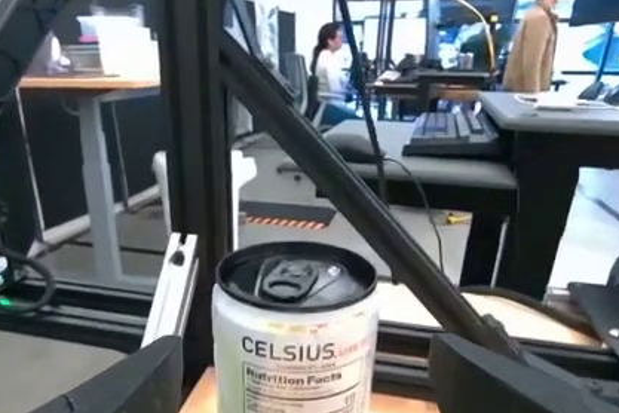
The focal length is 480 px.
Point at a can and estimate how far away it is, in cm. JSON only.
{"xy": [294, 312], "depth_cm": 14.2}
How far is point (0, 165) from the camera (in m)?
2.220
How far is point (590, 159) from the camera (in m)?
0.642
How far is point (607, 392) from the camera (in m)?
0.307
